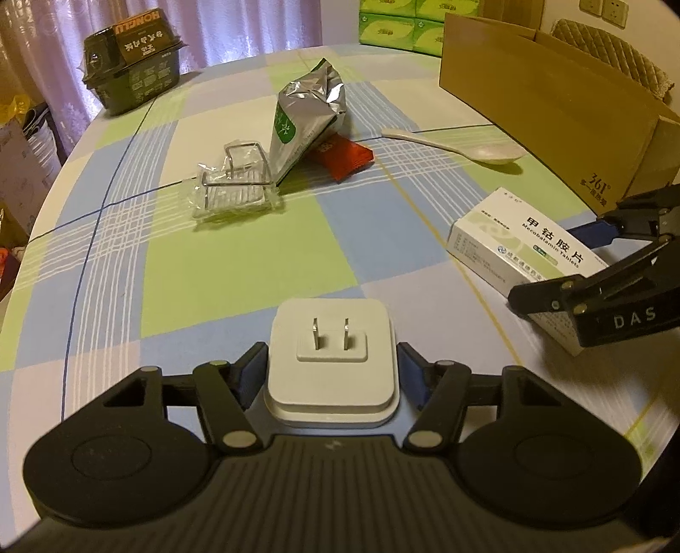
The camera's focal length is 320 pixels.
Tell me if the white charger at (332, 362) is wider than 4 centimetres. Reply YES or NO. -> YES.
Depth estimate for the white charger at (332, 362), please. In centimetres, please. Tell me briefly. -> Relative to the camera, the white charger at (332, 362) sits at a depth of 13.2 centimetres.
